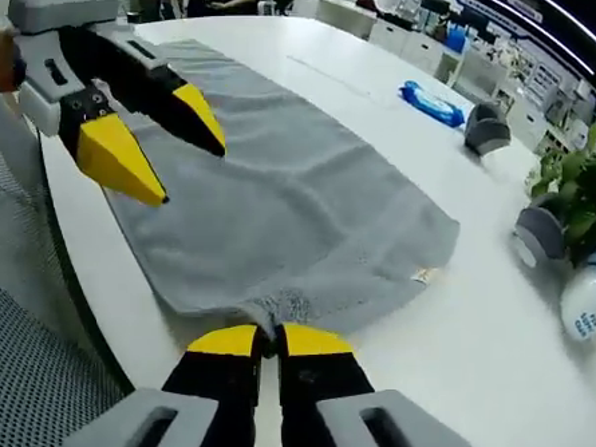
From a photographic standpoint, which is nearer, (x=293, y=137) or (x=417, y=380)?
(x=417, y=380)

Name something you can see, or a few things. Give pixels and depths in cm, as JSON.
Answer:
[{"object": "white desk", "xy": [449, 328], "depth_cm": 24.2}, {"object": "grey towel", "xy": [273, 201], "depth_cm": 28.5}]

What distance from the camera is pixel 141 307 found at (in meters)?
0.18

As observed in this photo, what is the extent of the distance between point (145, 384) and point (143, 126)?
30.0cm

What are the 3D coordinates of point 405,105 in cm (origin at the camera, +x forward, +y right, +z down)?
(57.9, 25.4, -26.4)

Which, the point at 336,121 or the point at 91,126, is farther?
the point at 336,121

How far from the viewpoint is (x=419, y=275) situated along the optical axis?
0.28 metres

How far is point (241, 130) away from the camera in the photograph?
0.35 metres

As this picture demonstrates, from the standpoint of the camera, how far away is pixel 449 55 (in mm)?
2089

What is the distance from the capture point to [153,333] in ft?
0.58

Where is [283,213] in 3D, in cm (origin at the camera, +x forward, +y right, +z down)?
(27.9, -1.4, -1.0)

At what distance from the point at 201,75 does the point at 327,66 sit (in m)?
0.34

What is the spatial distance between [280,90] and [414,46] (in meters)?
2.57

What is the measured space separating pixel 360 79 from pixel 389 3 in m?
6.44

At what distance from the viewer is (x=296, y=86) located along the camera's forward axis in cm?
48.5

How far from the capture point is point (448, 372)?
212mm

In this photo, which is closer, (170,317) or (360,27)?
(170,317)

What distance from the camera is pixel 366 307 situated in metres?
0.23
